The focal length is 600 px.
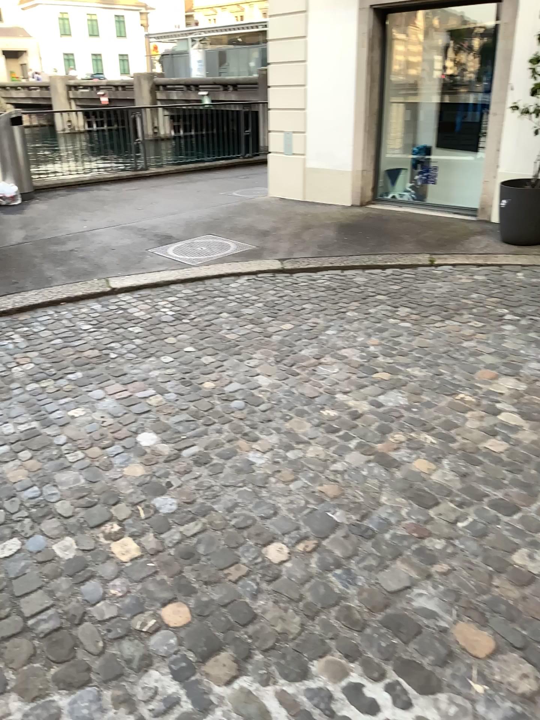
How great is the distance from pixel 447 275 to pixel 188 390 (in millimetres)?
2704

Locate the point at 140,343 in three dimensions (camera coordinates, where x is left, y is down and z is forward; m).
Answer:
(0.87, -0.10, 3.98)

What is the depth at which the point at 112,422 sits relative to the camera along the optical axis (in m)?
3.00

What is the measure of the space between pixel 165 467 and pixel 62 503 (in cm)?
44

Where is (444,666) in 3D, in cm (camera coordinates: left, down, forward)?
(-47, 83, 162)

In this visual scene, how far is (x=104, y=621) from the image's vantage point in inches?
72.0

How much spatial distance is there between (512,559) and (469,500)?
0.33 m

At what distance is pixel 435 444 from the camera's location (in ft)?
8.66

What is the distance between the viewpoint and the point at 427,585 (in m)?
1.89

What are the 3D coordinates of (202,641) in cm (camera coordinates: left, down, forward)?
(20, 82, 174)

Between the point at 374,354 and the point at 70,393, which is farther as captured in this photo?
the point at 374,354

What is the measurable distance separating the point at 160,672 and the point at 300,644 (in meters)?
0.40

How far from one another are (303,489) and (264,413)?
0.67 meters

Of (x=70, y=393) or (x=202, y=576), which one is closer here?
(x=202, y=576)

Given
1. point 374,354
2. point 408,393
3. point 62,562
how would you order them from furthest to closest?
point 374,354, point 408,393, point 62,562

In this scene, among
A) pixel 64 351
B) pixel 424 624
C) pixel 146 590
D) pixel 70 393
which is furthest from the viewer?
pixel 64 351

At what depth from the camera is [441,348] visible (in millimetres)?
3607

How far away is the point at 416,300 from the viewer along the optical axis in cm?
444

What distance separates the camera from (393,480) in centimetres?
241

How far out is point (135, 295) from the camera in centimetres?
497

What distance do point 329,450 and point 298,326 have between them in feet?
5.14

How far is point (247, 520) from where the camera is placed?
2.23 metres

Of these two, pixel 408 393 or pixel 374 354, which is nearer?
pixel 408 393
